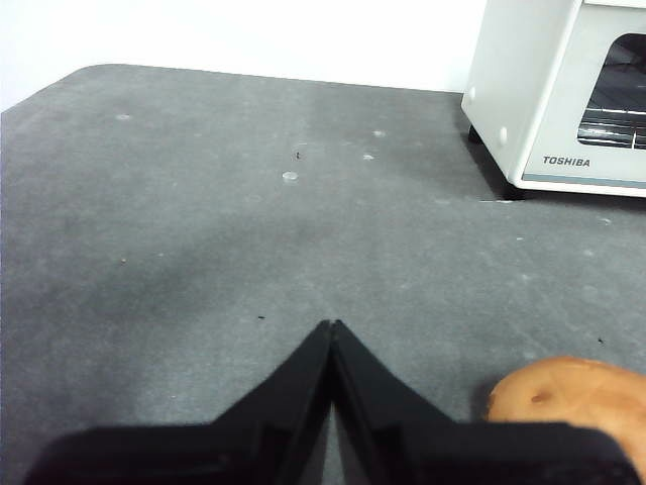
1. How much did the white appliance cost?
Can't tell from the photo.
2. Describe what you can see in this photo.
A dark grey surface with a few pale spots and small specks fills most of the view, with a white background behind it. Part of a white appliance stands at the top right, and a rounded golden-brown item is partly in view at the bottom right. The dark, blurry gripper shows at the bottom edge.
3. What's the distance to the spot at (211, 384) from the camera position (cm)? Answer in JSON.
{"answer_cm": 25.0}
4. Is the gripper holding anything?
No, nothing that can be seen.
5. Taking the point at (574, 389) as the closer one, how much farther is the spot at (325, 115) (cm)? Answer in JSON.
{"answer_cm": 40.1}
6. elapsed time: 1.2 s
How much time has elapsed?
The elapsed time is 1.2 s.
